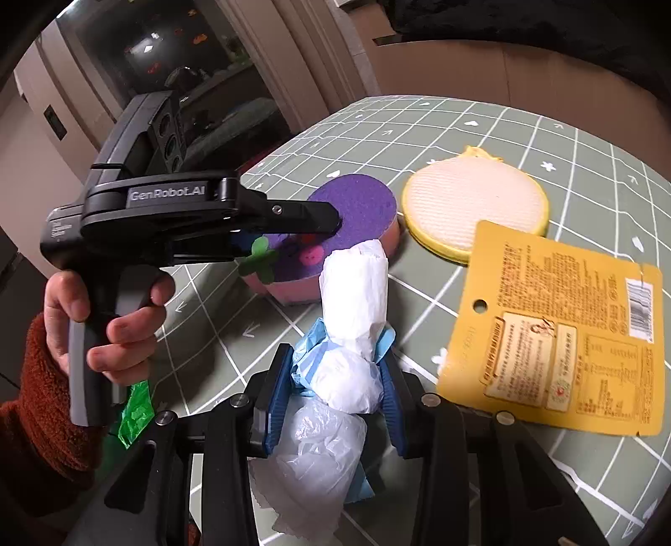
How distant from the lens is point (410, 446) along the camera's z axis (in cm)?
6.1

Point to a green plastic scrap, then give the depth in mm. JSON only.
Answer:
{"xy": [134, 412], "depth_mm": 143}

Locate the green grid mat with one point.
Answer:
(587, 167)

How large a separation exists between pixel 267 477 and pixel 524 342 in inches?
4.73

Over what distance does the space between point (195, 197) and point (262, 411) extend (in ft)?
0.261

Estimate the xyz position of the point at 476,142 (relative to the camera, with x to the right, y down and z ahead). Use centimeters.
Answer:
(13.8, -13.7, 19.4)

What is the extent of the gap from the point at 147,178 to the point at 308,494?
0.429 feet

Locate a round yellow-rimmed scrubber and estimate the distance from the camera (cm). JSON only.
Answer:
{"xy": [474, 206], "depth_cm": 13.8}

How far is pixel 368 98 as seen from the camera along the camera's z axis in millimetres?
412

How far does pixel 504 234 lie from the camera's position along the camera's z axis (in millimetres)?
118

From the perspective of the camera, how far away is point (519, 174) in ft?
0.441

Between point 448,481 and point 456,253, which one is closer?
point 448,481

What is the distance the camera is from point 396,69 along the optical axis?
1.793 feet

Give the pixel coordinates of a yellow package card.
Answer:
[557, 336]

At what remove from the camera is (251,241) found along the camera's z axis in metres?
0.166

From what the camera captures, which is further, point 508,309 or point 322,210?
point 322,210

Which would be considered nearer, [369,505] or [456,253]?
[369,505]

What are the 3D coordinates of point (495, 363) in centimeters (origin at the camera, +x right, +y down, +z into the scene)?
(7.3, 3.5, 9.6)

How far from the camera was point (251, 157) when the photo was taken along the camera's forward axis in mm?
1231

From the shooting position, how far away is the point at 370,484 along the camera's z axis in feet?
0.294

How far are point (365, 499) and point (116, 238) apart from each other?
0.557ft
